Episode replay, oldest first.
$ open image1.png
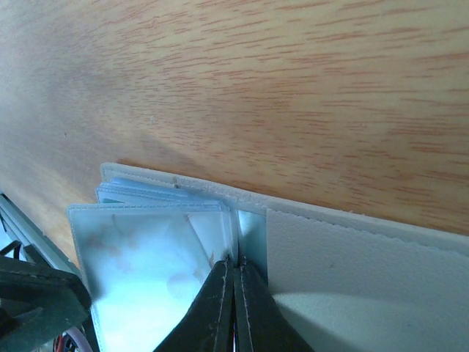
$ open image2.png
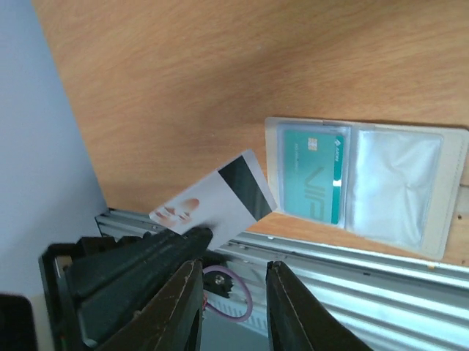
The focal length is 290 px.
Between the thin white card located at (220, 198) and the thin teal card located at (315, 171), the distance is 143 millimetres.
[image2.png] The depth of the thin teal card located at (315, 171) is 260 millimetres.
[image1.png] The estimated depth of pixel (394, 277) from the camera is 63 millimetres.
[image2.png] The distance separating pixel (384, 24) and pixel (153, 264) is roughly 214 millimetres.
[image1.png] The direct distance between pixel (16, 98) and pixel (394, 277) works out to 286 millimetres.
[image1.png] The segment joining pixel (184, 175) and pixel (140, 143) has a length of 29 millimetres.
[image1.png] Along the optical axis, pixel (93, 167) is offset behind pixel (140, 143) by 43 millimetres.
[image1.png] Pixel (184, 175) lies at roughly 106 millimetres from the camera.
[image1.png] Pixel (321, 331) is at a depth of 80 millimetres.
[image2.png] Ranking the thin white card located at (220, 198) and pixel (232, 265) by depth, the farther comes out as pixel (232, 265).
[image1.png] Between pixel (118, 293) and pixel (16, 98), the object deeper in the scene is pixel (16, 98).
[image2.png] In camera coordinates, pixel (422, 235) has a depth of 222 millimetres.
